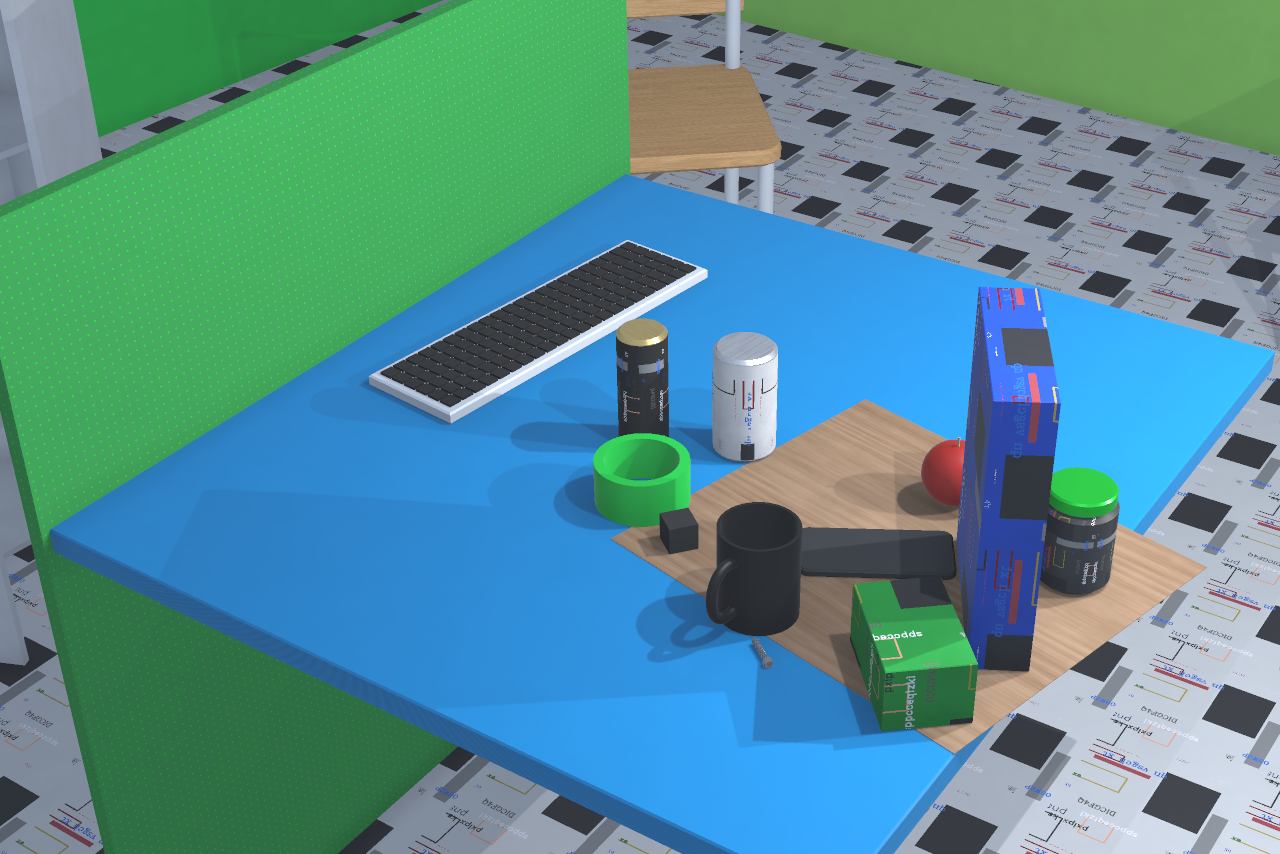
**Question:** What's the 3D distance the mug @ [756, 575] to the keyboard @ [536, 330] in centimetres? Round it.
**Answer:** 59 cm

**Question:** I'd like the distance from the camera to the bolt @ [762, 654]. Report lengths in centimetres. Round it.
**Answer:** 166 cm

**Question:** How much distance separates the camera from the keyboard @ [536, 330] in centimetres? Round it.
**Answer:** 214 cm

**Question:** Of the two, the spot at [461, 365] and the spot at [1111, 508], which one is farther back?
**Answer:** the spot at [461, 365]

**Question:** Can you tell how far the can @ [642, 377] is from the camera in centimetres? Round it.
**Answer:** 190 cm

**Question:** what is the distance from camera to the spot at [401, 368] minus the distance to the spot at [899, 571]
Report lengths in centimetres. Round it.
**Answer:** 32 cm

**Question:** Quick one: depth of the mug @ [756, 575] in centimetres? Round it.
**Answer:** 165 cm

